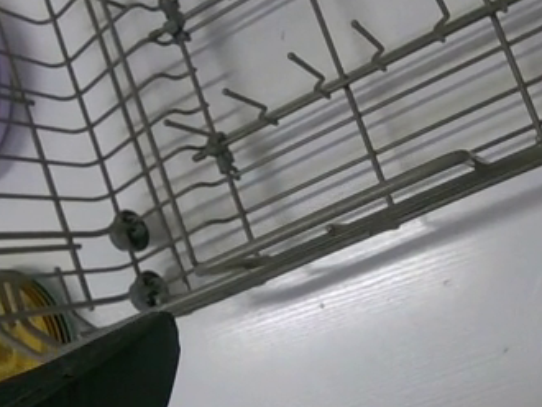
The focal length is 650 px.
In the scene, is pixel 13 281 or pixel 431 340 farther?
pixel 13 281

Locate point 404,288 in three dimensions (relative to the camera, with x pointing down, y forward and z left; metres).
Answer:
(0.061, 0.456, -0.096)

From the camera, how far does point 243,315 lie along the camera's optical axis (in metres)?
0.52

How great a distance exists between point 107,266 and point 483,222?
0.32 m

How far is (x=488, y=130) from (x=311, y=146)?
13.2 centimetres

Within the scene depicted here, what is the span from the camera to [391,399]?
45.8cm

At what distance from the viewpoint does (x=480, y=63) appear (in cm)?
42.9

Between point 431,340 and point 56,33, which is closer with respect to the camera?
point 431,340

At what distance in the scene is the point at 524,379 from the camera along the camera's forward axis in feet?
1.36

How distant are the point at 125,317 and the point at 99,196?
10.6cm

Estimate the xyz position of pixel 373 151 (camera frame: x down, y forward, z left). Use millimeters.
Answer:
(-37, 462, -74)

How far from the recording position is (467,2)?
436mm

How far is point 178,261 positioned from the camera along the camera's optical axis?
20.71 inches

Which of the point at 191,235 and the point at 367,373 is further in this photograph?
the point at 191,235

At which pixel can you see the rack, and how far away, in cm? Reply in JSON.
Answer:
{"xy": [339, 54], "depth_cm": 47.9}

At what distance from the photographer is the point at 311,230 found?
486 millimetres

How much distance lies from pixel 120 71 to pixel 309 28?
0.18 metres

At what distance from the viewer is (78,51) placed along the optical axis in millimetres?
594
